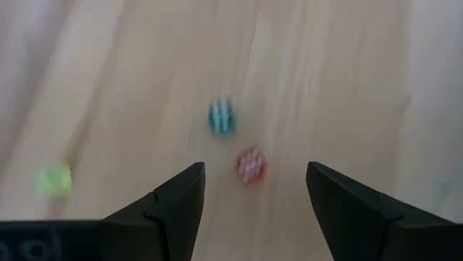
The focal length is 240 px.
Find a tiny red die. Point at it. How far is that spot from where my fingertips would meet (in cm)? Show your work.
Where the fingertips would meet: at (255, 173), depth ≈ 10.9 cm
Tiny red die: at (252, 166), depth ≈ 13.9 cm
Ahead = object depth - fingertip depth = 13.9 - 10.9 = 3.0 cm
Right of the fingertips ≈ 0.1 cm
Down from the fingertips ≈ 0.1 cm
Straight-line distance = sqrt(ahead^2 + right^2 + down^2) = sqrt(3.0^2 + 0.1^2 + 0.1^2) = 3.0 cm
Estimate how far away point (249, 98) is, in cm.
14.9
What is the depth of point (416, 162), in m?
0.131
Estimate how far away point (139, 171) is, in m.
0.146
